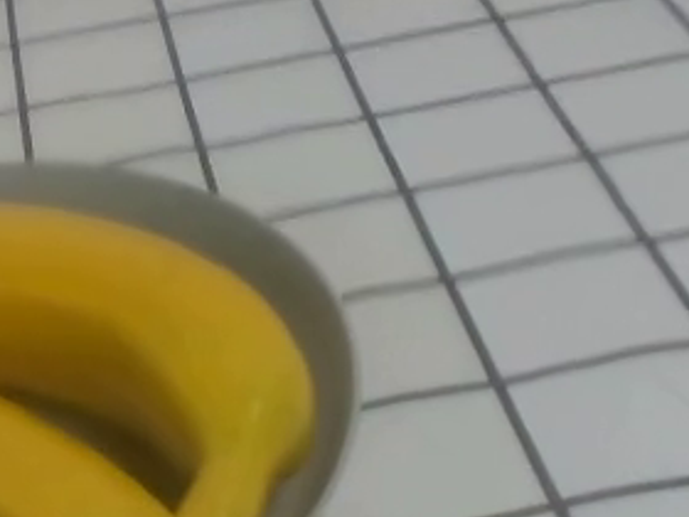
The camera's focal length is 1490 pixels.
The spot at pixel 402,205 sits 39.4cm from the camera.
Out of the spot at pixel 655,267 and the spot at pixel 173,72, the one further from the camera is the spot at pixel 173,72.
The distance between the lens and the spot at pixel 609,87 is 43.0cm.
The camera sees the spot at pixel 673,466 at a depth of 31.0cm.
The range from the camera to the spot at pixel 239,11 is 48.8cm.
